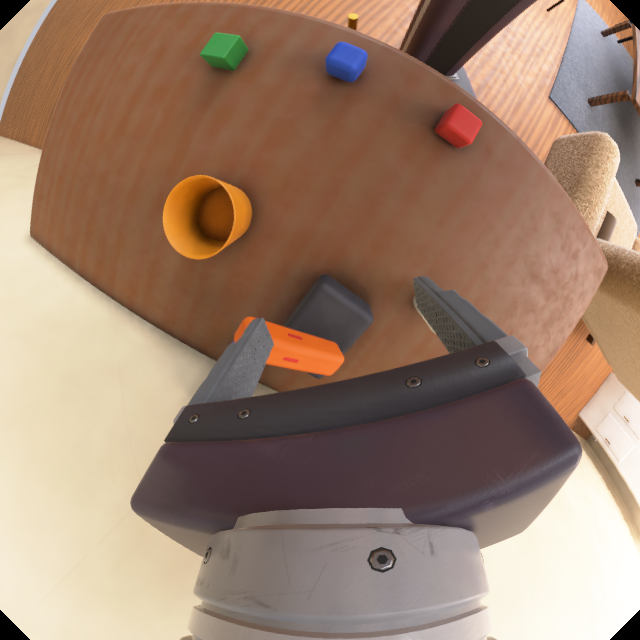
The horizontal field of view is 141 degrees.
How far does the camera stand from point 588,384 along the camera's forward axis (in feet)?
4.877

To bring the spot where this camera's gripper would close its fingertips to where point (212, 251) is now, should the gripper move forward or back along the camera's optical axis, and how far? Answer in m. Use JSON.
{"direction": "forward", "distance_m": 0.113}

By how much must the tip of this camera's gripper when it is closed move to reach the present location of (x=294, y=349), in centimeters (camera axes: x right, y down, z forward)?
(-4.0, 3.5, 7.3)

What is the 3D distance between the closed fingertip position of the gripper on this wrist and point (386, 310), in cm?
21.7

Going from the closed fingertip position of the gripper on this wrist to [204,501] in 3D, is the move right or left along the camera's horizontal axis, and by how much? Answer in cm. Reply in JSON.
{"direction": "left", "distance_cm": 4.1}

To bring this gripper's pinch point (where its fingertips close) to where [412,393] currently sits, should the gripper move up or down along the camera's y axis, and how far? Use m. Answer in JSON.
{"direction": "down", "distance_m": 0.024}

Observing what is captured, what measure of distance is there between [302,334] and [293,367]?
37mm

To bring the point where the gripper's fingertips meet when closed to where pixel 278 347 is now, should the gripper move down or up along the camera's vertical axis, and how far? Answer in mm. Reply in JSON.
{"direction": "down", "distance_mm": 32}

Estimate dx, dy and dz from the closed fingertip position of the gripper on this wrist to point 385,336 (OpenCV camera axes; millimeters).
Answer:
(89, 31, 218)

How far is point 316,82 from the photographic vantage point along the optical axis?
0.249m

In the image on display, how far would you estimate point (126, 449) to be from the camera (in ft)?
0.749

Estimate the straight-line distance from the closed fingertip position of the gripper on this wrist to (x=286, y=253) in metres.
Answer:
0.203

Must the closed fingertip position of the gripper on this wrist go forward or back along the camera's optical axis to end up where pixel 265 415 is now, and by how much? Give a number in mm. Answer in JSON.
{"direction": "back", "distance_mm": 114}

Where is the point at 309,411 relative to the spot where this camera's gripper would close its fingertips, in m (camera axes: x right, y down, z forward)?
(-0.017, 0.030, -0.118)

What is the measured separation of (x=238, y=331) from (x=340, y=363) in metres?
0.125

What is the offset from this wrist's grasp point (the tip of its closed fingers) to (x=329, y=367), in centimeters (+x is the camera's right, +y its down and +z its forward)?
(-0.3, 6.0, 11.4)

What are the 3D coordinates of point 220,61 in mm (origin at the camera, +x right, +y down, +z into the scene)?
(-135, -352, 209)

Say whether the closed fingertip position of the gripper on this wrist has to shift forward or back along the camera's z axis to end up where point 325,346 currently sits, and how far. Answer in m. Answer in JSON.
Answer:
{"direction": "forward", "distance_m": 0.111}

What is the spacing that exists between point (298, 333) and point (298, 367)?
0.121 ft

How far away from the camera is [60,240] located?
1.159 ft
